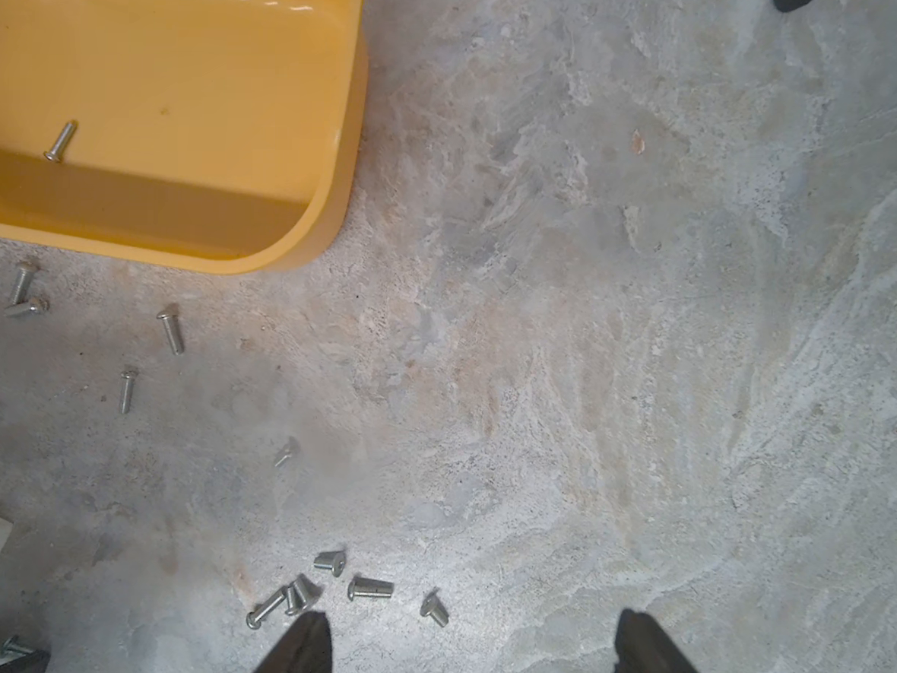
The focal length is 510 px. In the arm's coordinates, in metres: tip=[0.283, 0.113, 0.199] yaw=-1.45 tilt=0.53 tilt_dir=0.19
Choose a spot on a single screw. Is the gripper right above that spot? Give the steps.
Single screw: pixel (60, 142)
Where the gripper would land: (489, 464)
Offset right in the picture ≈ -0.243 m
Offset up in the picture ≈ 0.170 m
Picture right, in the arm's axes = (cos(yaw), sin(yaw)) = (cos(-1.45), sin(-1.45)) = (0.121, -0.993)
Picture up, in the arm's axes = (-sin(yaw), cos(yaw)) = (0.993, 0.121)
Move = offset right · picture right + offset up · picture up = -0.243 · (0.121, -0.993) + 0.170 · (0.993, 0.121) = (0.139, 0.262) m
New position = tip + move = (0.283, 0.113) + (0.139, 0.262) = (0.422, 0.375) m
Length of the move = √(0.139² + 0.262²) = 0.297 m
Lined up (within 0.02 m)? 0.297 ≥ 0.02, so no
